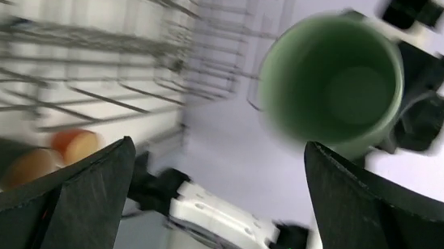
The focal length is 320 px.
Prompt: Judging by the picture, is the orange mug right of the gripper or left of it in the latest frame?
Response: Left

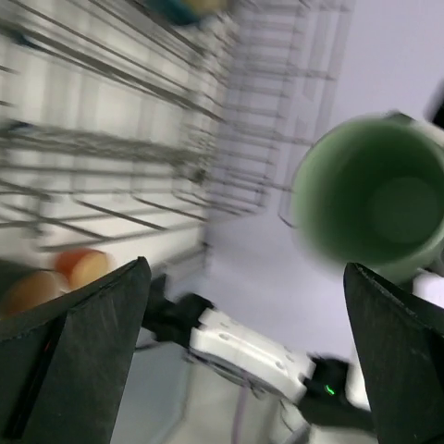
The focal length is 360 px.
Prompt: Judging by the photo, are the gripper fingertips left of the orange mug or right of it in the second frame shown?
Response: Right

